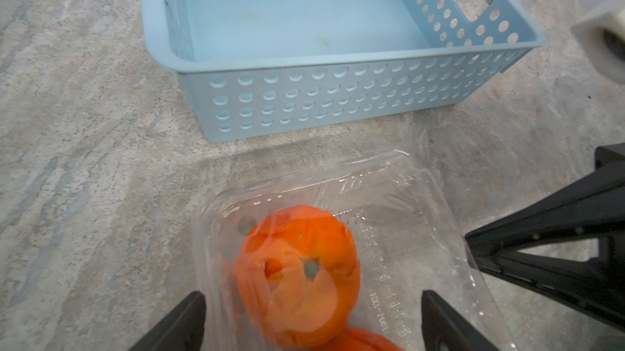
[request] I need to know whether the light-blue basket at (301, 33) is less than 400 millimeters from the hand's fingertips.
[reply] yep
[request] how far the container at (383, 196) from gripper fingers
[reply] From the end effector fingertips to the container at (383, 196) it is 129 millimeters.
